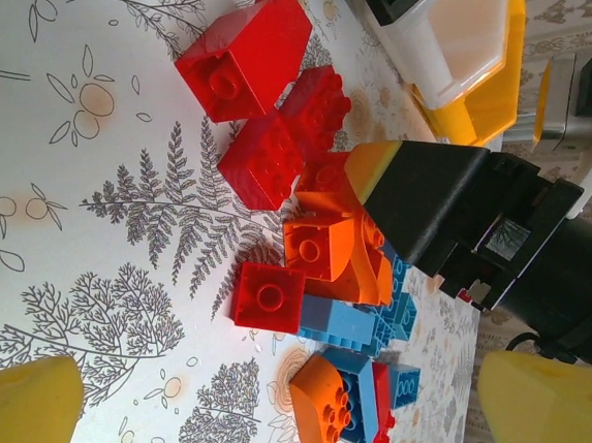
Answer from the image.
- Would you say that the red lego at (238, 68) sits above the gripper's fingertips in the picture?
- Yes.
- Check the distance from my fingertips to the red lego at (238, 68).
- 11.3 cm.
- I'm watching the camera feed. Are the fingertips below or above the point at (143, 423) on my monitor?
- Above.
